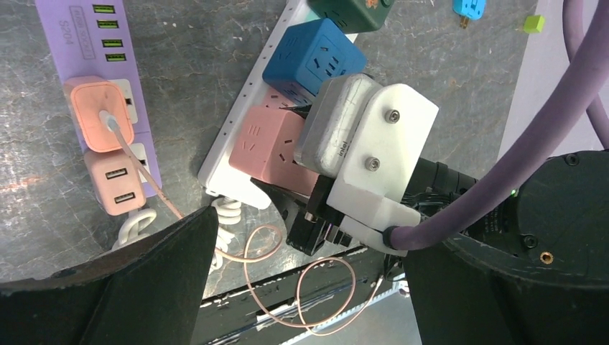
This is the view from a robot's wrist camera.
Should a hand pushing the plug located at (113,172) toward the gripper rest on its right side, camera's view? No.
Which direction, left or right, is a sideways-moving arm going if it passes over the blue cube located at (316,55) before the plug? Left.
